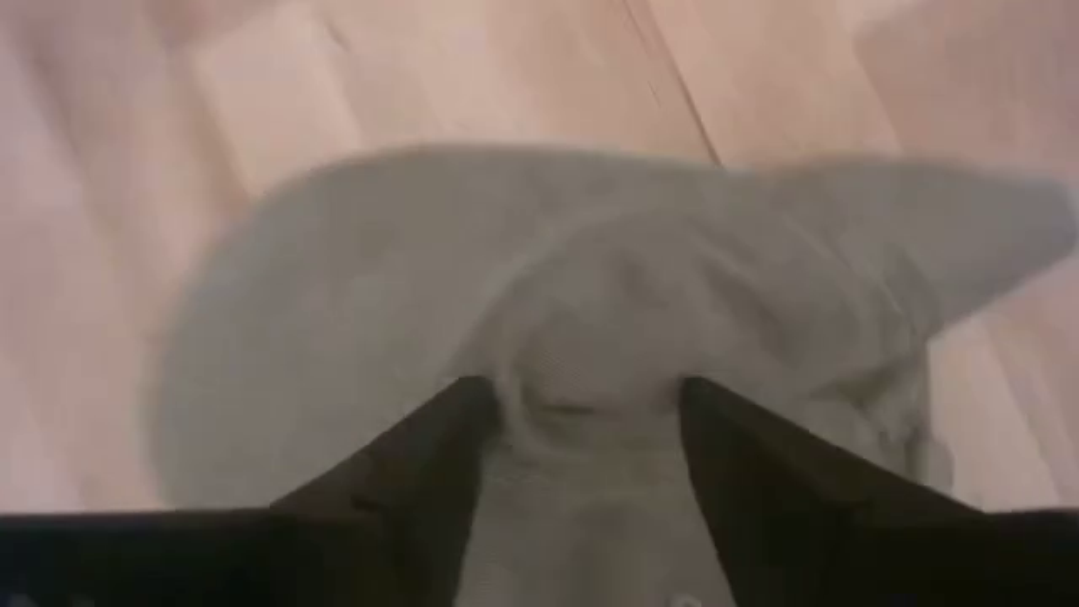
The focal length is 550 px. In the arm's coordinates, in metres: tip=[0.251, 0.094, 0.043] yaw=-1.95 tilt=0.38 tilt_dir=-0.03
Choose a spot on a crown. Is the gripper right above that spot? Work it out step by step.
Crown: at (580, 397)
Spot straight below the gripper: (596, 378)
Error right in the picture: about -0.004 m
Error up in the picture: about -0.005 m
Picture right, in the arm's axes = (cos(yaw), sin(yaw)) = (cos(-1.95), sin(-1.95)) = (-0.370, -0.929)
Picture up, in the arm's axes = (-sin(yaw), cos(yaw)) = (0.929, -0.370)
Move = error right * picture right + error up * picture up = -0.004 * (-0.370, -0.929) + (-0.005) * (0.929, -0.370) = (-0.003, 0.006) m
Target = tip + move = (0.251, 0.094) + (-0.003, 0.006) = (0.248, 0.100) m
Distance to move = sqrt((-0.003)^2 + 0.006^2) = 0.007 m
Lined up (within 0.02 m)? 0.007 < 0.02, so yes
